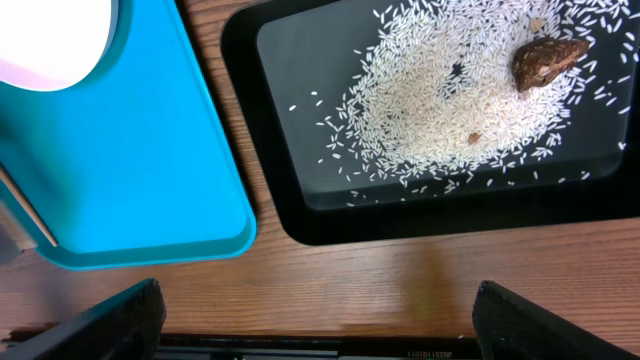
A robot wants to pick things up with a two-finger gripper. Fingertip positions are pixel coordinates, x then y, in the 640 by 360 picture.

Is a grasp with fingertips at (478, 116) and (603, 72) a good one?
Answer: No

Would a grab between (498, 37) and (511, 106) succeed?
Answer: No

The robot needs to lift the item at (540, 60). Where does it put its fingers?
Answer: [[541, 22], [546, 97]]

